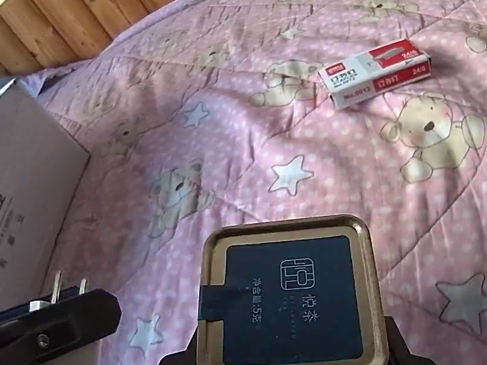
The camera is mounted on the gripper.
If you start at the box near x=354, y=79 and move toward the blue label in the picture, do you go down or up?
=> down
Does moving the blue label to where the box near x=354, y=79 is mean moving it farther from the camera or closer to the camera?
=> farther
State which way the box near x=354, y=79 must move sideways for it to be horizontally centred in the photo.
=> left
Is the blue label narrow enough relative to a 0.06 m gripper opening? (Y/N)
=> Y.
